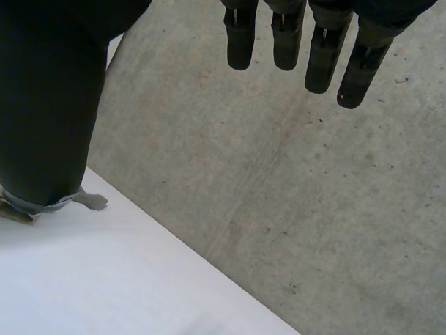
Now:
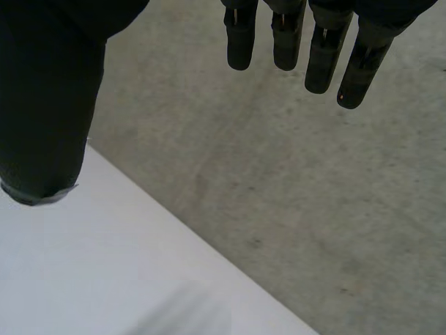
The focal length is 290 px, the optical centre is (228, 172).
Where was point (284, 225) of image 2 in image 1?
[321, 269]
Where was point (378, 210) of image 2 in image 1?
[418, 251]
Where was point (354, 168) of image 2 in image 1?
[388, 210]
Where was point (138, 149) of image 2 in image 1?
[171, 198]
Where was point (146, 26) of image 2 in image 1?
[174, 83]
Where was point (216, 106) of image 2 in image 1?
[245, 154]
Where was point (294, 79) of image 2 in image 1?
[320, 125]
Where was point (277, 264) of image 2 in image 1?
[317, 311]
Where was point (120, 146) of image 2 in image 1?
[154, 195]
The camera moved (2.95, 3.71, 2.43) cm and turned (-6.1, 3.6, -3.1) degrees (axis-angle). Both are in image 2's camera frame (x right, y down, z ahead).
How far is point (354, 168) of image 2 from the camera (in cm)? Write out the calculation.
Same point in image 1: (388, 210)
Lens distortion: small
Without the rotation = (388, 210) rotated by (6.1, -3.6, 3.1) degrees = (362, 186)
Disparity in y = 186 - 168 = 18 px
Pixels from centre = 186 - 172 = 14 px
Depth = (focal length * move down - pixels from centre * move ahead) / disparity = (290 * 3.71 - 14 * 2.43) / 18 = (1075.9 - 34.02) / 18 = 1041.88 / 18 = 57.9 cm
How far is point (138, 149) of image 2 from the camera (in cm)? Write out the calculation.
Same point in image 1: (171, 198)
Lens distortion: small
Without the rotation = (171, 198) rotated by (6.1, -3.6, 3.1) degrees = (152, 164)
Disparity in y = 164 - 149 = 15 px
Pixels from centre = 164 - 172 = -8 px
Depth = (focal length * move down - pixels from centre * move ahead) / disparity = (290 * 3.71 - (-8) * 2.43) / 15 = (1075.9 - (-19.44)) / 15 = 1095.34 / 15 = 73.0 cm
